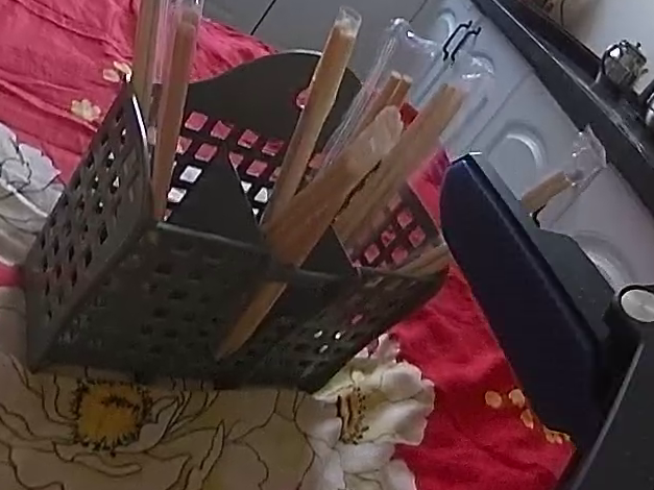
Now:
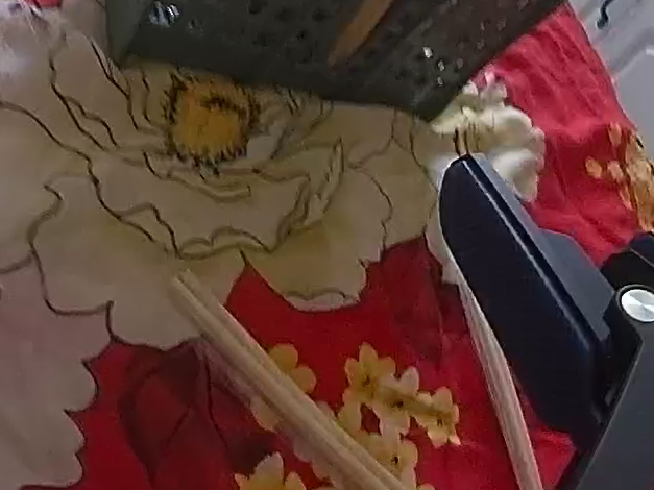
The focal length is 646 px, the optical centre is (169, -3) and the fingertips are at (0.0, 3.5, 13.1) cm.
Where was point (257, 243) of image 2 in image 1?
out of view
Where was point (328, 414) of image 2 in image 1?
out of view
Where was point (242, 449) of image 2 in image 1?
out of view
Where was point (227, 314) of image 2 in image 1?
out of view
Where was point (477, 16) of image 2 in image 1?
[347, 316]
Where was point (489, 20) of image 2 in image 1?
[358, 319]
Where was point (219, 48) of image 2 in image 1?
[120, 356]
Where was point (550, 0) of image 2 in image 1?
[419, 294]
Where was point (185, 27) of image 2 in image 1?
[88, 344]
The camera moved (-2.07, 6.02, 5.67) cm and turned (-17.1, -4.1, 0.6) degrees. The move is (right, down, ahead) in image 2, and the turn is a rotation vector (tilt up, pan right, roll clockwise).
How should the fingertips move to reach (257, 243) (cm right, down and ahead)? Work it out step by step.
Match in image 1: out of view, so can't triangulate
Depth by eye ≈ 19.9 cm
Right of the camera ≈ 2.9 cm
Down from the camera ≈ 8.0 cm
From the fingertips = (right, down, depth) - fingertips = (2.9, 8.0, 19.9) - (0.0, 3.5, 13.1) = (2.9, 4.5, 6.8) cm
Between the fingers? no
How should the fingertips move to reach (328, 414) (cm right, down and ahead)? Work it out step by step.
Match in image 1: out of view, so can't triangulate
Depth by eye ≈ 16.3 cm
Right of the camera ≈ 4.9 cm
Down from the camera ≈ 12.8 cm
From the fingertips = (right, down, depth) - fingertips = (4.9, 12.8, 16.3) - (0.0, 3.5, 13.1) = (4.9, 9.3, 3.2) cm
Between the fingers? no
